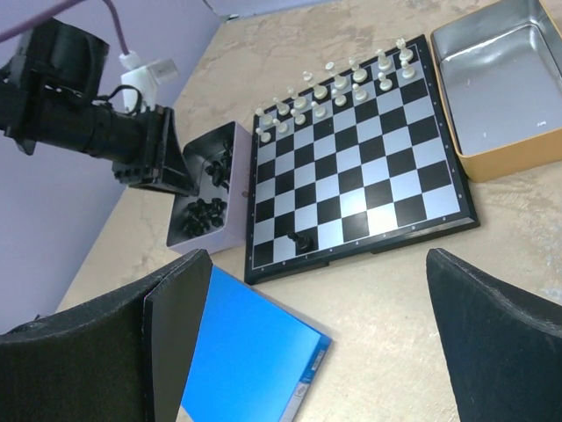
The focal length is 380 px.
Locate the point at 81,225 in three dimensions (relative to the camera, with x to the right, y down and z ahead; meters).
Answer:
(-0.381, 0.028, 0.775)

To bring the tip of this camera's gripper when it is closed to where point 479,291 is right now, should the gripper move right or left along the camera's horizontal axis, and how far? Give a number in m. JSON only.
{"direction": "right", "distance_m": 0.037}

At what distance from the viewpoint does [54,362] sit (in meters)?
0.067

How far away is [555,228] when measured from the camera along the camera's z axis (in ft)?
1.023

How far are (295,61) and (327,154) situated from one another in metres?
0.248

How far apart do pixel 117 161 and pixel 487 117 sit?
426 millimetres

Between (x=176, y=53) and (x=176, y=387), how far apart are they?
2.819 ft

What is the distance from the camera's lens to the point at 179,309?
0.120 meters

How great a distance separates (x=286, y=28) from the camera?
716 millimetres

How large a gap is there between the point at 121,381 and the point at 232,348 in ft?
1.265

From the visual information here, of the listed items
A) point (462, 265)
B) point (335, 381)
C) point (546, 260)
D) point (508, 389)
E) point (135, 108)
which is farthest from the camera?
point (135, 108)

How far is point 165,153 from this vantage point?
1.600 feet

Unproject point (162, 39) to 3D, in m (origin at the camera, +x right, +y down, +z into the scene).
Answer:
(-0.246, -0.359, 0.830)

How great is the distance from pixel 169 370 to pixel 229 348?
363mm

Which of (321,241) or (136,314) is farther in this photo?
(321,241)

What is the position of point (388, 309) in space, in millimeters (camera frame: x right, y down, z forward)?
(108, 98, 372)

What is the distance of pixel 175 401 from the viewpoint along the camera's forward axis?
11.8 cm

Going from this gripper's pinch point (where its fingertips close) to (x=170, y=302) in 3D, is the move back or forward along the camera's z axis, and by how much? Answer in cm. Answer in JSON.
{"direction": "back", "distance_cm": 3.5}

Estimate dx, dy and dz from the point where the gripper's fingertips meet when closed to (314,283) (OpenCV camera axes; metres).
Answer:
(0.025, 0.065, 0.287)

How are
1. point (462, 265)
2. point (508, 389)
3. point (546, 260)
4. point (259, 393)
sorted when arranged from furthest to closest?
1. point (259, 393)
2. point (546, 260)
3. point (462, 265)
4. point (508, 389)

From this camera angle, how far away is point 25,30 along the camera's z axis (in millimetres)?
395

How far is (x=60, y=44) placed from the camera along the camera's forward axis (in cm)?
39.2

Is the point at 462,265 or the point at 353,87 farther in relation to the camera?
the point at 353,87

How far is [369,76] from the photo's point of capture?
50.8 centimetres

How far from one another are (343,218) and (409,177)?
8.6cm

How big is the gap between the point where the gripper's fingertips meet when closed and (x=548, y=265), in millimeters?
267

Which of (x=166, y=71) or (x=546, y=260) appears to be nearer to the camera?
(x=546, y=260)
